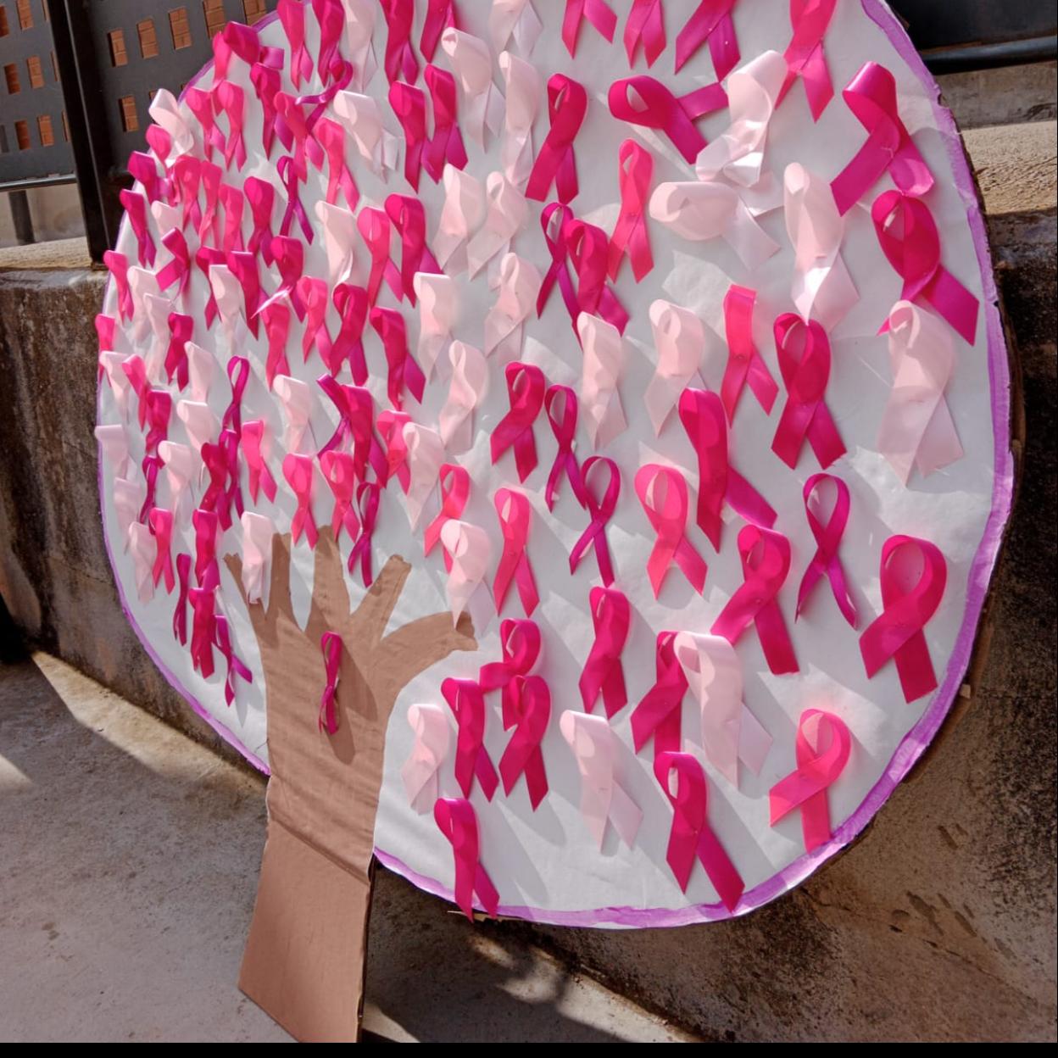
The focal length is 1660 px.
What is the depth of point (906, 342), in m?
1.065
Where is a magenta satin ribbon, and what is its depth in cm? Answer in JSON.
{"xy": [904, 614], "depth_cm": 107.7}
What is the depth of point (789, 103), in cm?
110.5
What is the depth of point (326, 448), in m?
1.428
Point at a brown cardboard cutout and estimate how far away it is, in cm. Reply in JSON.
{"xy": [326, 783], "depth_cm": 145.8}
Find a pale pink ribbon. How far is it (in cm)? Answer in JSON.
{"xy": [918, 395], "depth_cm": 106.5}
